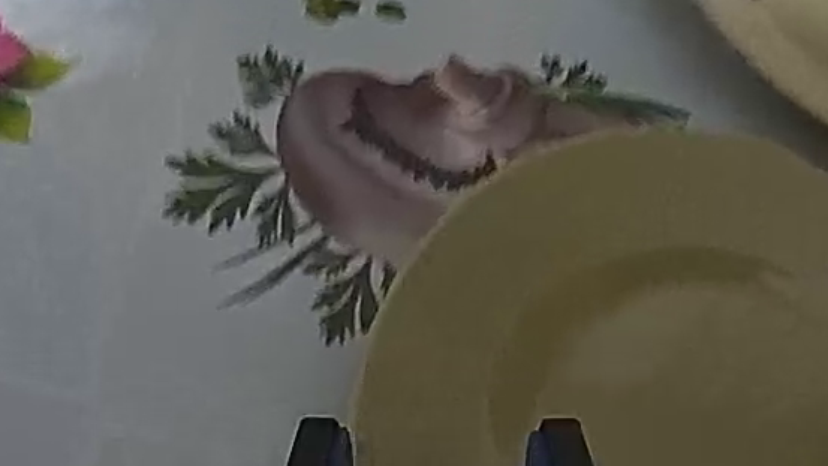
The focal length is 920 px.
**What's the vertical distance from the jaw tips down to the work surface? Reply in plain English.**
The tool tip's height over the work surface is 35 mm.

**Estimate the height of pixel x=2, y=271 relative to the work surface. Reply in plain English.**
Pixel x=2, y=271 is 0 mm above the work surface.

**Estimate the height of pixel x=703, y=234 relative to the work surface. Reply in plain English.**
Pixel x=703, y=234 is 17 mm above the work surface.

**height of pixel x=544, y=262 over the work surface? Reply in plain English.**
Relative to the work surface, the height of pixel x=544, y=262 is 18 mm.

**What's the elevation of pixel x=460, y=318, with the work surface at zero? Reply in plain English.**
Pixel x=460, y=318 is 19 mm above the work surface.

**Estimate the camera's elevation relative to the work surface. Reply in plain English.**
The camera is 160 mm above the work surface.

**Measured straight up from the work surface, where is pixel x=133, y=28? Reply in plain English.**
Relative to the work surface, the height of pixel x=133, y=28 is 0 mm.

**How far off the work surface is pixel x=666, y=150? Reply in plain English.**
Relative to the work surface, the height of pixel x=666, y=150 is 24 mm.

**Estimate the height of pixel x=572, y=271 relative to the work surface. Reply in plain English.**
Measured up from the work surface, pixel x=572, y=271 is at 16 mm.

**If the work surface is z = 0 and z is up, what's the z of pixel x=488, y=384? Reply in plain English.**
Measured up from the work surface, pixel x=488, y=384 is at 16 mm.

